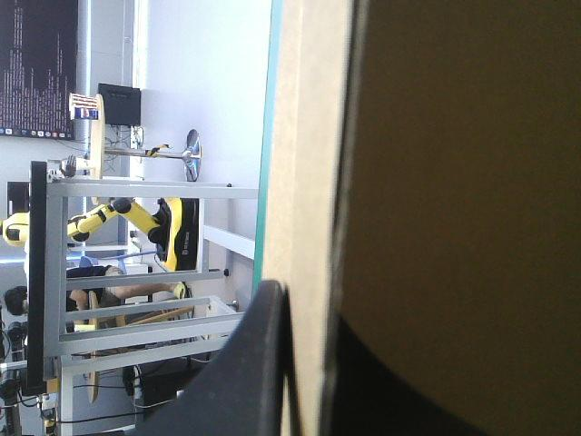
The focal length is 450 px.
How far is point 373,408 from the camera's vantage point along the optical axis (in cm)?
6.4

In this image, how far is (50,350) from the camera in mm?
1129

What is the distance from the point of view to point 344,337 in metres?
0.086

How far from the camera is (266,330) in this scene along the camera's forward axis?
9.0cm

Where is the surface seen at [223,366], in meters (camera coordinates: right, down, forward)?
(-0.011, 0.029, 0.078)

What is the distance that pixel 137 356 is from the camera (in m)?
1.308

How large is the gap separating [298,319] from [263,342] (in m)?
0.015

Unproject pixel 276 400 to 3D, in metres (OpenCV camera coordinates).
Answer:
(-0.002, 0.032, 0.071)

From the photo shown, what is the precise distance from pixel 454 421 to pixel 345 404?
0.015m

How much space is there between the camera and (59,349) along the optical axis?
3.748 ft

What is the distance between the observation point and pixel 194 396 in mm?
69

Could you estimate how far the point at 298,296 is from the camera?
101 mm

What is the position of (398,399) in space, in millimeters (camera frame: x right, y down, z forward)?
(16, 30, 66)

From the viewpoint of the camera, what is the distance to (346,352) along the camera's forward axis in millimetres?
81
